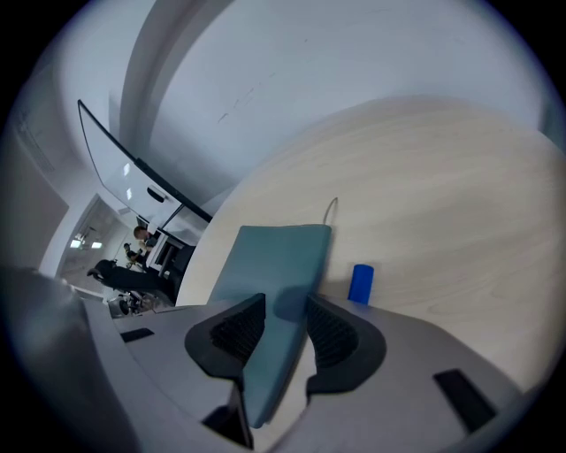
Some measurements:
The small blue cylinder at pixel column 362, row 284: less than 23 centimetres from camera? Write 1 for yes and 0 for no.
1
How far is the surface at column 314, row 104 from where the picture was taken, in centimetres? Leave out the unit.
38.4
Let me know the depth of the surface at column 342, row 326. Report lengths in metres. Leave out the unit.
0.061
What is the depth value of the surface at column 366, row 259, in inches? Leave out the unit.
4.5
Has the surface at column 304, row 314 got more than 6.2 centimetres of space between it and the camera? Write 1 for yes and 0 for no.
1
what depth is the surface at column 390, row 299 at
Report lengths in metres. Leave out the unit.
0.085
